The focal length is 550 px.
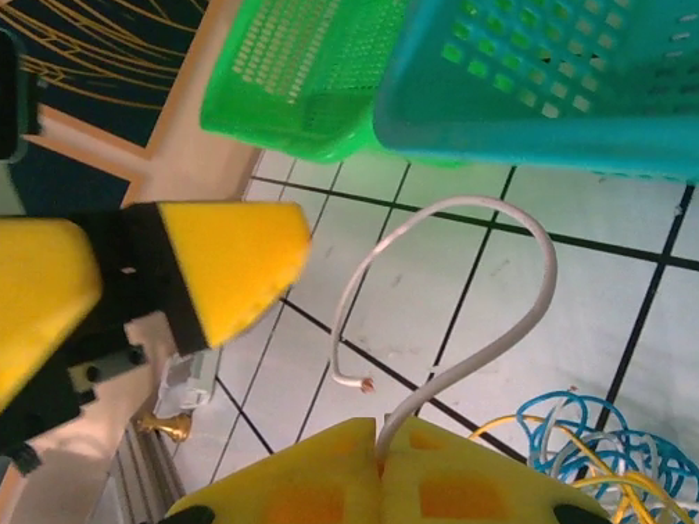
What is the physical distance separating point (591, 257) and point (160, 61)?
1.888 feet

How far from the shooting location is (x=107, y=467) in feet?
2.342

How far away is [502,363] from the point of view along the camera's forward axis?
26.5 centimetres

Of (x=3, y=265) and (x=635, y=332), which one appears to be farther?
(x=635, y=332)

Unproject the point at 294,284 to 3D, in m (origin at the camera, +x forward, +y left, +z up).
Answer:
(0.468, 0.046, -0.019)

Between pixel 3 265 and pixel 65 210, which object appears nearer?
pixel 3 265

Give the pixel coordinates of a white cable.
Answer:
(470, 201)

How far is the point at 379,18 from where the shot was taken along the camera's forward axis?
1.618 feet

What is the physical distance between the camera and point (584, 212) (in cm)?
25.3

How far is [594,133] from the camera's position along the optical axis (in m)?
0.131

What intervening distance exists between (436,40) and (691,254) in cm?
13.2

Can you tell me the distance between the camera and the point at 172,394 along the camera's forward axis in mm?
559

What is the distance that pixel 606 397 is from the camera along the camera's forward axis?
21.7cm

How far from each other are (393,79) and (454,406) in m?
0.164

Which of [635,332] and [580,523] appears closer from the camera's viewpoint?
[580,523]

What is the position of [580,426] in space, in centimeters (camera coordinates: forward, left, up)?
(21.9, -9.3, -6.6)

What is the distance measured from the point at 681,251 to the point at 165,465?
51.2cm

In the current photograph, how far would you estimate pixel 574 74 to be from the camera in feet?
0.802
